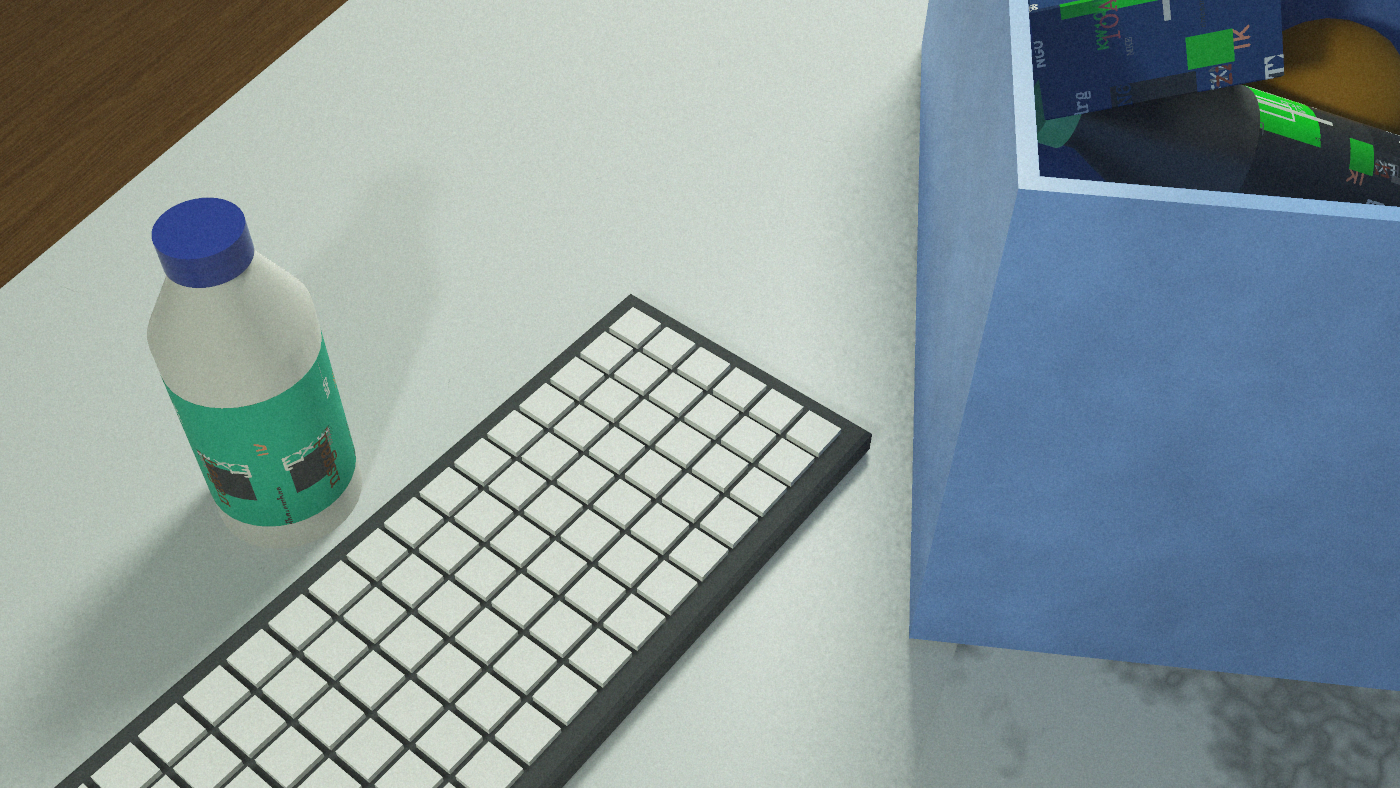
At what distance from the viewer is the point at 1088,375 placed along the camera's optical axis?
1.314ft

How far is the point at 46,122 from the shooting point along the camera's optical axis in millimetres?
1702

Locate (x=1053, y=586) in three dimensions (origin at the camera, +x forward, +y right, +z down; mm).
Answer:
(482, 123, 67)

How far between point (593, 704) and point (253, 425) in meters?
0.155

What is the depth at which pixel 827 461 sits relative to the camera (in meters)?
0.557

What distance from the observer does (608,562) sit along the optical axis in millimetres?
521

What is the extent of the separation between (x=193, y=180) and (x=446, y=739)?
0.351 meters

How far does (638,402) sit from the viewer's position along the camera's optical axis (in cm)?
57.7

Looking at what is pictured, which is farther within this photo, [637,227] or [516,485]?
[637,227]

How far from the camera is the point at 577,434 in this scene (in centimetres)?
56.1

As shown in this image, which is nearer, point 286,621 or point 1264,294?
point 1264,294

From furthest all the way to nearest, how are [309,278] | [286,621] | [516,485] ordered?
[309,278]
[516,485]
[286,621]

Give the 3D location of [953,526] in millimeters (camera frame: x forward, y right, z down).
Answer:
(463, 85, 44)

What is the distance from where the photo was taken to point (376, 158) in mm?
699

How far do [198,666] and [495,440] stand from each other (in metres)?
0.141

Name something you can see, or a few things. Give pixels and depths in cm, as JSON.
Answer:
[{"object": "bottle", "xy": [250, 380], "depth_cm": 47.2}]

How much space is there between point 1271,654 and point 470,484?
0.305 meters

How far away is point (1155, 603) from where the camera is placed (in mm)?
483
